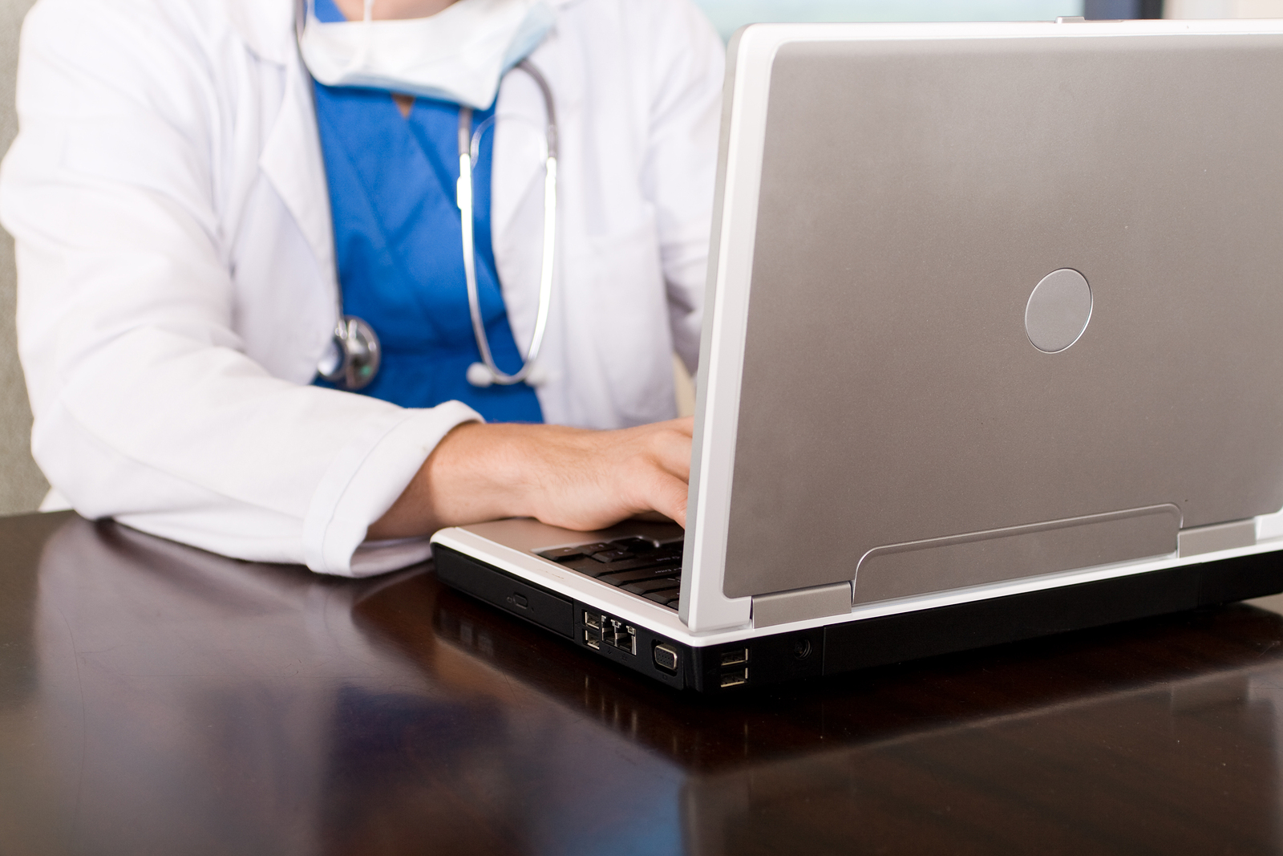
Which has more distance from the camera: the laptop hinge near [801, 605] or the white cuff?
The white cuff.
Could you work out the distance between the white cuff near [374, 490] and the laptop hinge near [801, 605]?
28 centimetres.
